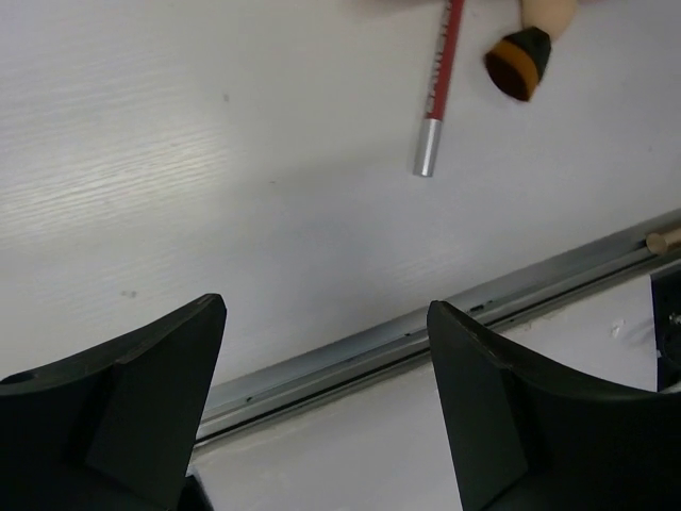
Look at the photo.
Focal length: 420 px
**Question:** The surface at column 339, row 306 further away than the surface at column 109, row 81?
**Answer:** Yes

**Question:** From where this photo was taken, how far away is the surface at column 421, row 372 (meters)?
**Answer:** 0.327 m

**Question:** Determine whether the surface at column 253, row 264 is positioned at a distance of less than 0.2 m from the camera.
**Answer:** No

